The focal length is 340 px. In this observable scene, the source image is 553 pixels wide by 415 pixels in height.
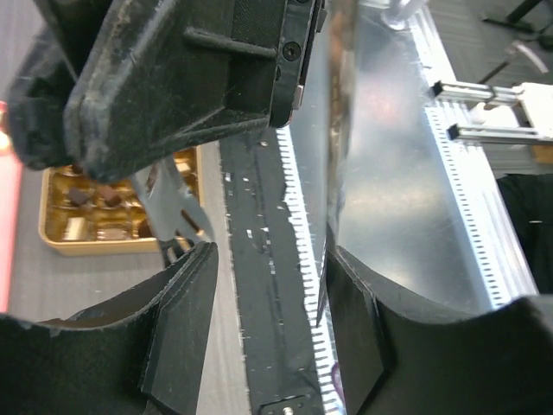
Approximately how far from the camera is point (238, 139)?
0.559 meters

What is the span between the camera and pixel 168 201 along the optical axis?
110 millimetres

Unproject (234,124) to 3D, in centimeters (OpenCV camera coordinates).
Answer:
(-1.3, -2.6, 10.5)

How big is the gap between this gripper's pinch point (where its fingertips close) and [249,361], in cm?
35.0

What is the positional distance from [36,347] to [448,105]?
0.875m

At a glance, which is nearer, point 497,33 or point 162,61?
point 162,61

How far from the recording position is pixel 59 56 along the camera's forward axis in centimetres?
6.1

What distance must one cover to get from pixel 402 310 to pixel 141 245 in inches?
15.64

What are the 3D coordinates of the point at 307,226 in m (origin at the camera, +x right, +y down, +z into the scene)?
(0.048, 0.027, 0.543)

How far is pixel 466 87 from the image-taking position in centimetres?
76.6

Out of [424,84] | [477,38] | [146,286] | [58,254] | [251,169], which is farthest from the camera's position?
[477,38]

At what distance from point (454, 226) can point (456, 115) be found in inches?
11.09

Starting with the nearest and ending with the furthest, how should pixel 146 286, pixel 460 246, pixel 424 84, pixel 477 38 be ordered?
pixel 146 286 < pixel 460 246 < pixel 424 84 < pixel 477 38

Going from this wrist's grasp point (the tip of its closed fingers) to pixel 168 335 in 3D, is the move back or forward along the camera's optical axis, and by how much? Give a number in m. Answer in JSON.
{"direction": "back", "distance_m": 0.067}

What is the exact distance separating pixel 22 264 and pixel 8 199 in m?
0.086

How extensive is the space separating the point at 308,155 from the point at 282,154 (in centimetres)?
4.8

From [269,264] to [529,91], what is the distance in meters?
0.789

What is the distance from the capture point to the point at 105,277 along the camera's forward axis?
0.426 m

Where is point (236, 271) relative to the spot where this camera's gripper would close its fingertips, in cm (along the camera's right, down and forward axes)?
(-5.5, 7.0, 33.3)

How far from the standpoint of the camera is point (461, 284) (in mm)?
601

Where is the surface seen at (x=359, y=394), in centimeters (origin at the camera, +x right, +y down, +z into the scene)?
(2.2, 5.0, 9.2)

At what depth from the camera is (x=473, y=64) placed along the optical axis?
227.0 centimetres

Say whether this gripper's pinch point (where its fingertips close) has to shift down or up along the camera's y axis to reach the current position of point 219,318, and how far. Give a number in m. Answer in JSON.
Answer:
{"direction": "down", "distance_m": 0.128}

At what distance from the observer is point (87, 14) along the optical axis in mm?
64

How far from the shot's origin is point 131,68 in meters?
0.058

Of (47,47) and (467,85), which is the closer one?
(47,47)

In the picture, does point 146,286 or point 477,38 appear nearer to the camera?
point 146,286
